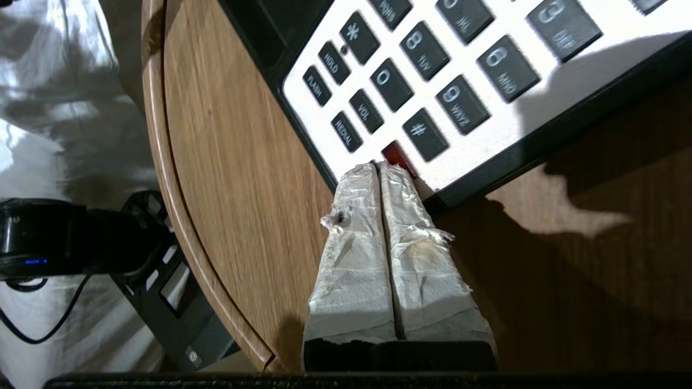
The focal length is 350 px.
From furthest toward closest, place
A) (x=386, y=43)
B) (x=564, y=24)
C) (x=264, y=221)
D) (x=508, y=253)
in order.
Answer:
(x=264, y=221) → (x=508, y=253) → (x=386, y=43) → (x=564, y=24)

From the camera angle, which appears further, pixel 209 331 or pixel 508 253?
pixel 209 331

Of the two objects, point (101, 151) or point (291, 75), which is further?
point (101, 151)

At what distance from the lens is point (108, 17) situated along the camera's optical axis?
0.36m

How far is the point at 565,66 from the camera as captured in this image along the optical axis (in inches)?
3.26

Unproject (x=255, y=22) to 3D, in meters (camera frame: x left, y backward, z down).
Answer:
(0.041, -0.155, -0.078)

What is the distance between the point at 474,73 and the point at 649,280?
9.1 cm

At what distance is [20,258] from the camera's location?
1.148ft

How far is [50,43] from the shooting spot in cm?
36.0

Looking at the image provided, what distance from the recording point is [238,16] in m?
0.16

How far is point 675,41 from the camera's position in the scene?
7.0 cm

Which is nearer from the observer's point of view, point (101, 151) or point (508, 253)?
point (508, 253)

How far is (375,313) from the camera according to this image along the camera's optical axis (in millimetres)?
73

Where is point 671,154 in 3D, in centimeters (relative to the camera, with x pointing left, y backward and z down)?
(-9.8, -10.4, -1.3)

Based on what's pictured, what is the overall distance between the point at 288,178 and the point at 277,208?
24 millimetres

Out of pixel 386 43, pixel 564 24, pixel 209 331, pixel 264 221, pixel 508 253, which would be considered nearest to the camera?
pixel 564 24

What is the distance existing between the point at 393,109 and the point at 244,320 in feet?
0.68

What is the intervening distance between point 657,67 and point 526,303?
0.321ft

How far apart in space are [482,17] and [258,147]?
0.509ft

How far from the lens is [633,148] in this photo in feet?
0.36

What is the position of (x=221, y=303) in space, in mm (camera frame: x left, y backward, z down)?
(94, -265, 81)

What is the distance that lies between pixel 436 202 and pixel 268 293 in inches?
6.37

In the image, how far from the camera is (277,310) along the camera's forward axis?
0.24 metres
